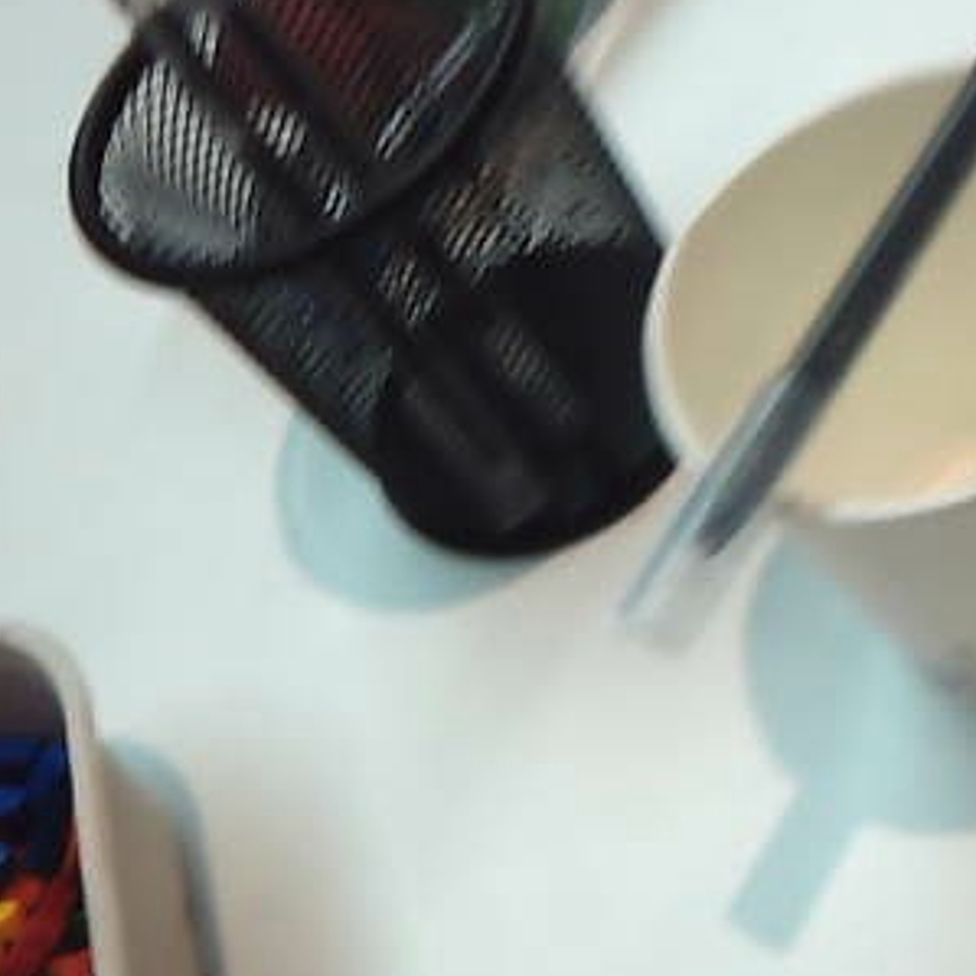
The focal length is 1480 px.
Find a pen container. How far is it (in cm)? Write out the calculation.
Pixel: (478, 279)
Edges: (285, 388), (563, 71)
Size in the image = √((563 - 285)² + (388 - 71)²) = 422 px
Physical size ≈ 7.3 cm
Distance from the camera = focal length × physical size / size in the image = 1480 × 7.3 / 422 = 25.6 cm
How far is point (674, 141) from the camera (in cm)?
34.7
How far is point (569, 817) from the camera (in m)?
0.269
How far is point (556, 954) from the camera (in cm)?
25.7
